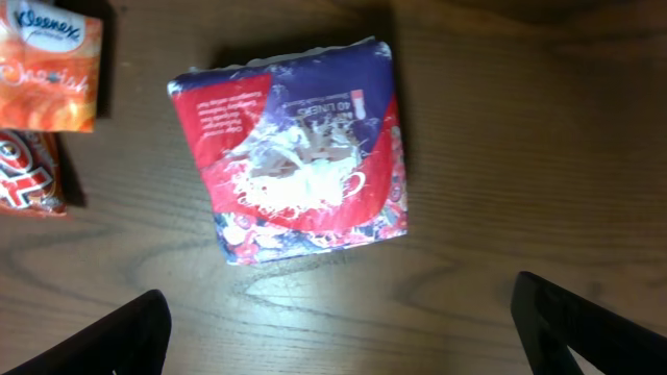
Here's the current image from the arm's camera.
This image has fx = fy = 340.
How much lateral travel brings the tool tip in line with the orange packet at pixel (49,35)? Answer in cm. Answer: left 16.5 centimeters
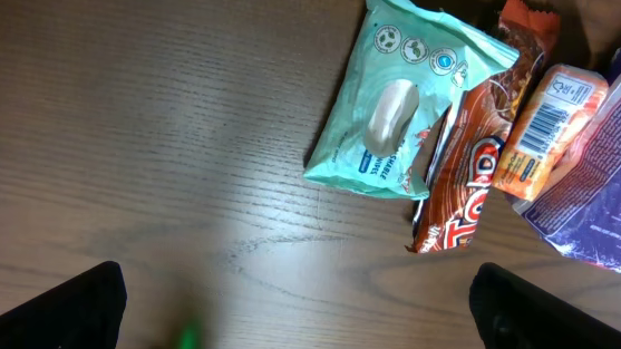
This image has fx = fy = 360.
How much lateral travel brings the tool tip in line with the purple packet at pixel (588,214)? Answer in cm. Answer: right 17.0 centimeters
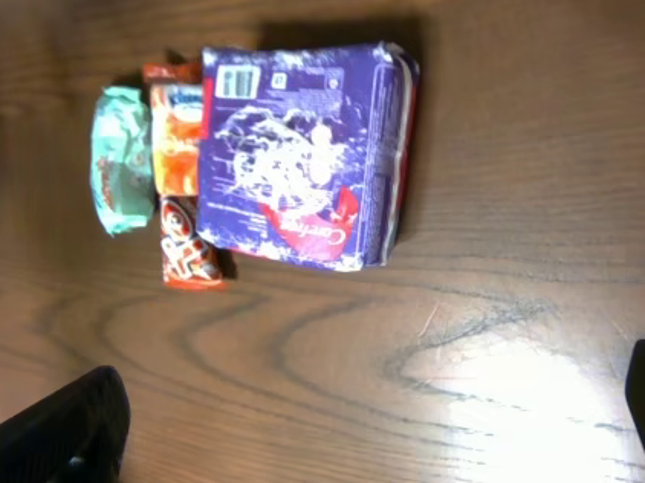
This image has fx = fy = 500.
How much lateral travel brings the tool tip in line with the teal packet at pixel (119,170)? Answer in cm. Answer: left 18.6 centimeters
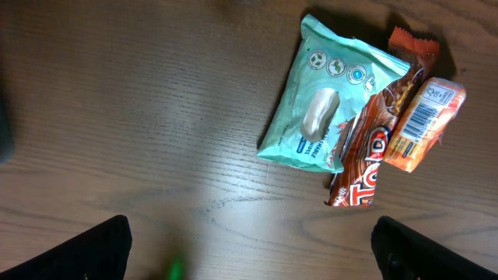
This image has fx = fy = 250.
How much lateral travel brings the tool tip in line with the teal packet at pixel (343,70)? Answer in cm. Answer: right 6.6 centimeters
